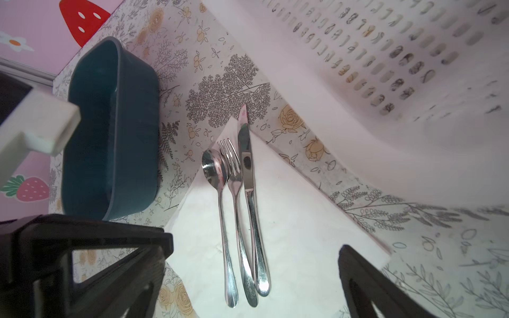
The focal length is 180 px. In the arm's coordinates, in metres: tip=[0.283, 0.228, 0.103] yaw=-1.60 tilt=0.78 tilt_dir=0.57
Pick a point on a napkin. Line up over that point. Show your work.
Napkin: pixel (306, 229)
Spot straight below the gripper: (295, 223)
Error right in the picture: about 0.011 m
Error up in the picture: about -0.004 m
Picture right, in the arm's axes = (cos(yaw), sin(yaw)) = (cos(-1.60), sin(-1.60)) = (-0.029, -1.000)
Picture up, in the arm's axes = (-sin(yaw), cos(yaw)) = (1.000, -0.029)
Move = error right * picture right + error up * picture up = 0.011 * (-0.029, -1.000) + (-0.004) * (1.000, -0.029) = (-0.004, -0.011) m
Goal = tip + move = (0.283, 0.228) + (-0.004, -0.011) = (0.279, 0.217) m
Length of the move = sqrt((-0.004)^2 + (-0.011)^2) = 0.012 m
Lined up before the move (within 0.02 m)? 0.012 < 0.02, so yes
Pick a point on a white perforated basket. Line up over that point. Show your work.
White perforated basket: pixel (391, 73)
Spot straight below the gripper: (295, 223)
Error right in the picture: about 0.086 m
Error up in the picture: about 0.118 m
Picture right, in the arm's axes = (cos(yaw), sin(yaw)) = (cos(-1.60), sin(-1.60)) = (-0.029, -1.000)
Picture up, in the arm's axes = (-sin(yaw), cos(yaw)) = (1.000, -0.029)
Move = error right * picture right + error up * picture up = 0.086 * (-0.029, -1.000) + 0.118 * (1.000, -0.029) = (0.116, -0.089) m
Goal = tip + move = (0.283, 0.228) + (0.116, -0.089) = (0.399, 0.139) m
Length of the move = sqrt(0.116^2 + (-0.089)^2) = 0.146 m
Lined up before the move (within 0.02 m)? 0.146 >= 0.02, so no
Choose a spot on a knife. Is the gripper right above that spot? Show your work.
Knife: pixel (260, 270)
Spot straight below the gripper: (295, 223)
Error right in the picture: about -0.037 m
Error up in the picture: about -0.046 m
Picture right, in the arm's axes = (cos(yaw), sin(yaw)) = (cos(-1.60), sin(-1.60)) = (-0.029, -1.000)
Picture up, in the arm's axes = (-sin(yaw), cos(yaw)) = (1.000, -0.029)
Move = error right * picture right + error up * picture up = -0.037 * (-0.029, -1.000) + (-0.046) * (1.000, -0.029) = (-0.045, 0.038) m
Goal = tip + move = (0.283, 0.228) + (-0.045, 0.038) = (0.238, 0.266) m
Length of the move = sqrt((-0.045)^2 + 0.038^2) = 0.059 m
Lined up (within 0.02 m)? 0.059 >= 0.02, so no
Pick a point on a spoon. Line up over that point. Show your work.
Spoon: pixel (213, 161)
Spot straight below the gripper: (295, 223)
Error right in the picture: about -0.092 m
Error up in the picture: about 0.060 m
Picture right, in the arm's axes = (cos(yaw), sin(yaw)) = (cos(-1.60), sin(-1.60)) = (-0.029, -1.000)
Picture up, in the arm's axes = (-sin(yaw), cos(yaw)) = (1.000, -0.029)
Move = error right * picture right + error up * picture up = -0.092 * (-0.029, -1.000) + 0.060 * (1.000, -0.029) = (0.063, 0.090) m
Goal = tip + move = (0.283, 0.228) + (0.063, 0.090) = (0.346, 0.318) m
Length of the move = sqrt(0.063^2 + 0.090^2) = 0.110 m
Lined up before the move (within 0.02 m)? 0.110 >= 0.02, so no
